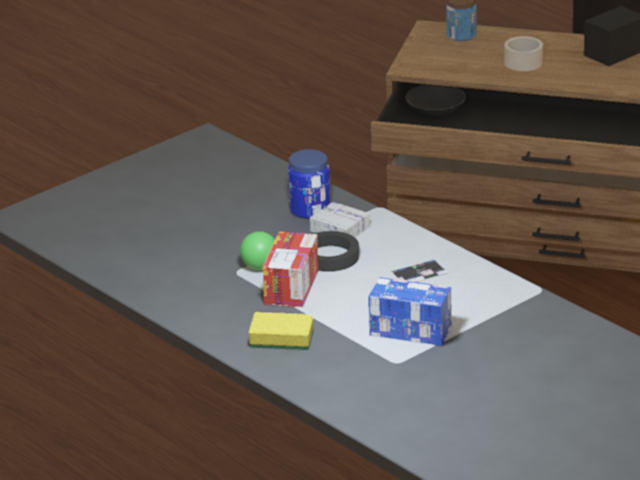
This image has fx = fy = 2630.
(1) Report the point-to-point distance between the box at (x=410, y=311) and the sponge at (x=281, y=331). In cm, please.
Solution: Roughly 22 cm in a straight line.
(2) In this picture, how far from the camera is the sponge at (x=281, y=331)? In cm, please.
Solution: The depth is 437 cm.
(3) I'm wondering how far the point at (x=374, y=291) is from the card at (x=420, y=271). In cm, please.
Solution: 23 cm or so.
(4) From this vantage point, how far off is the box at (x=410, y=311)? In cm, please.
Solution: 436 cm, roughly.
